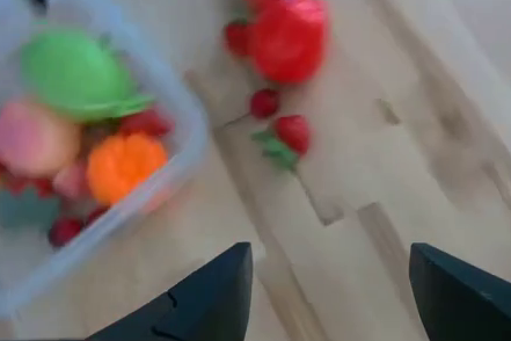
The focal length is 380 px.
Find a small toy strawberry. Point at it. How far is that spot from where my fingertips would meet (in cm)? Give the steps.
Where the fingertips would meet: at (342, 259), depth ≈ 10.9 cm
Small toy strawberry: at (285, 139), depth ≈ 25.3 cm
Ahead = object depth - fingertip depth = 25.3 - 10.9 = 14.4 cm
Right of the fingertips ≈ -2.4 cm
Down from the fingertips ≈ -5.5 cm
Total distance = sqrt(ahead^2 + right^2 + down^2) = sqrt(14.4^2 + (-2.4)^2 + (-5.5)^2) = 15.6 cm
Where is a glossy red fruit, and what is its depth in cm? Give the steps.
Location: (290, 27)
Opposite edges: (250, 39), (327, 39)
Size in the image = 327 - 250 = 77 px
Physical size ≈ 5.2 cm
Depth = focal length * physical size / size in the image = 380 * 5.2 / 77 = 25.7 cm
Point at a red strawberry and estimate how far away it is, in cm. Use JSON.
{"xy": [239, 27], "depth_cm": 28.0}
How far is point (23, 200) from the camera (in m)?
0.243
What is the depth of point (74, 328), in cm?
25.5
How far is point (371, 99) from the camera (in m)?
0.287
